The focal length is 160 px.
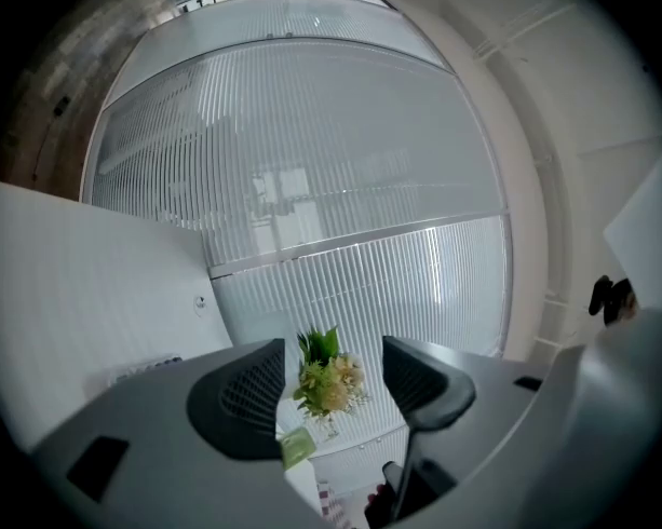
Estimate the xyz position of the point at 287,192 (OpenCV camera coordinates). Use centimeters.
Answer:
(-13.0, -21.5, 45.5)

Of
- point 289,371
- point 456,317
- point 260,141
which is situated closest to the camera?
point 260,141

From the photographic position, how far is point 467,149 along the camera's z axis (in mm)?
581

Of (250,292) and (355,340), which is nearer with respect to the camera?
(250,292)

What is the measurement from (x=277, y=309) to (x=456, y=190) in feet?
2.901

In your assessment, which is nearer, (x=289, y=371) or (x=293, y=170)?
(x=293, y=170)

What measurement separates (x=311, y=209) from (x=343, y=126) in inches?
12.89

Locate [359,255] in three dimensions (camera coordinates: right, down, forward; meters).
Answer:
(0.092, -0.030, 0.526)

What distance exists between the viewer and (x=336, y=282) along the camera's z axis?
0.519m

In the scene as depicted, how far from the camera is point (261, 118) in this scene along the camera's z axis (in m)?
0.400

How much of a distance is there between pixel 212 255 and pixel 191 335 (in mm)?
234

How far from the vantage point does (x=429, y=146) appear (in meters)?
0.535

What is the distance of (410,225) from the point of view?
555 millimetres

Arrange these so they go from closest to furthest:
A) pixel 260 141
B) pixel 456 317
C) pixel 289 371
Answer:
pixel 260 141, pixel 289 371, pixel 456 317

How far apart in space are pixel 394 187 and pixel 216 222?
1.959ft

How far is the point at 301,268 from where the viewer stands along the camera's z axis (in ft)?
1.613

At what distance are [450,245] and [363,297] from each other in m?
0.458

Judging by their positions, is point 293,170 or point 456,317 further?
point 456,317

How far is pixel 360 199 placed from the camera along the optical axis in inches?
19.87

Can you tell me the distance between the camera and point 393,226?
54.1 cm

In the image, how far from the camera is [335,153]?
468 millimetres

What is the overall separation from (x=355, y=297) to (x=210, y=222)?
518mm

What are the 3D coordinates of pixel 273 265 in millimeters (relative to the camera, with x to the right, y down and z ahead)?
(-171, 2, 473)
